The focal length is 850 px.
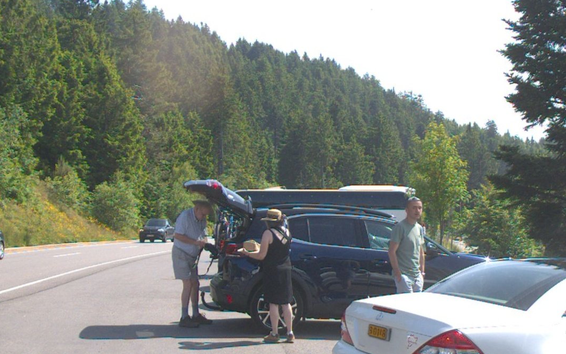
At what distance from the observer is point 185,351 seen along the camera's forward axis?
31.9ft

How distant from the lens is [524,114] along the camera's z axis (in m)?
22.4

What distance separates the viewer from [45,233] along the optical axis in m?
54.2

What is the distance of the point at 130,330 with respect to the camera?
11408mm

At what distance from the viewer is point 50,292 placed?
16.6 m

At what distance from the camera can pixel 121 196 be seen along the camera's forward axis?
2885 inches

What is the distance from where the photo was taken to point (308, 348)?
1007 cm

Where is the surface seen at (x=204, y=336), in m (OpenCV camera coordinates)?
(-1.00, 1.93, 10.81)

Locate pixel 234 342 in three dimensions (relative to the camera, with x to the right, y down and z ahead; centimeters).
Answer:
(-60, 194, 1044)

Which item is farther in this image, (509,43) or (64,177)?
(64,177)

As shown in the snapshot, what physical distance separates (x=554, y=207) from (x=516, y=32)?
4.17 m

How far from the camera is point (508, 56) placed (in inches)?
875

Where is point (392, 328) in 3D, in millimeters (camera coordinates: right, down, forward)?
(752, 995, 5824)

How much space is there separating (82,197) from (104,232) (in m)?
8.05

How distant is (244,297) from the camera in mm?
11119

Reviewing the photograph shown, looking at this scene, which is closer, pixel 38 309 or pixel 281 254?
pixel 281 254

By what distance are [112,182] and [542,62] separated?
60.4 meters

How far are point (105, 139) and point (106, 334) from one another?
70658 millimetres

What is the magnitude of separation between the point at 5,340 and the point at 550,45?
15604 millimetres

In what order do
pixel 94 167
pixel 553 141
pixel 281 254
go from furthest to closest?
pixel 94 167
pixel 553 141
pixel 281 254

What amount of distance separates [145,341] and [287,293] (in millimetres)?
1808

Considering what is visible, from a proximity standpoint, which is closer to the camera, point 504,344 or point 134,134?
point 504,344

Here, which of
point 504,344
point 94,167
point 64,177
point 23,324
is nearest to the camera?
point 504,344
